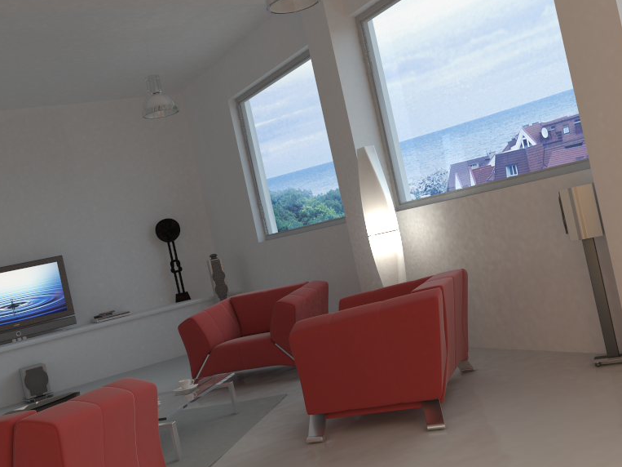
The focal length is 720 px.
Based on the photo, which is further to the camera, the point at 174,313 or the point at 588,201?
the point at 174,313

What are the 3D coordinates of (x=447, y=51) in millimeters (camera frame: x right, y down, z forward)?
(1065, -1426, 5636)

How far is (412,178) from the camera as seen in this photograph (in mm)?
6302

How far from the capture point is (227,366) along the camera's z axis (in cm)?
625

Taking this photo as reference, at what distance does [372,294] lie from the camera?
198 inches

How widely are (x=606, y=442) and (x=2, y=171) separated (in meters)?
7.94

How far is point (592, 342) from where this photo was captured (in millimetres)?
4794

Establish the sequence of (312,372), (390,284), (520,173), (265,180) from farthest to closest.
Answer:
(265,180) → (390,284) → (520,173) → (312,372)

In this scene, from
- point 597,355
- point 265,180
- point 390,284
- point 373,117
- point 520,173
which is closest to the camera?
point 597,355

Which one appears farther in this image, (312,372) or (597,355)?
(597,355)

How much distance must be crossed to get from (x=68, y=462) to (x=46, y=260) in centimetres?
663

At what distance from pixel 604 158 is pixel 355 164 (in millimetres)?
2602

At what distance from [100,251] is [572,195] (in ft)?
22.0

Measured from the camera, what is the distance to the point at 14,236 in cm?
900

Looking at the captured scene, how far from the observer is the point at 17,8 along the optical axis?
5.45 metres

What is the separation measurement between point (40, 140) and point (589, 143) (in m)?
7.18

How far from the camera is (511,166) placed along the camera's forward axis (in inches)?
208

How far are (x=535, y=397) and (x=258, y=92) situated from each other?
17.7ft

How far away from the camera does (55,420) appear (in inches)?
107

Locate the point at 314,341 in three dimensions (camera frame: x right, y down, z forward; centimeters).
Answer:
(2, 62, 417)

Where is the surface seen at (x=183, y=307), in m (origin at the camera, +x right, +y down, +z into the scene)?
(-1.65, 0.95, 9.32)

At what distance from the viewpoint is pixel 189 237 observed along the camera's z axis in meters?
10.1

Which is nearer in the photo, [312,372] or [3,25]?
[312,372]
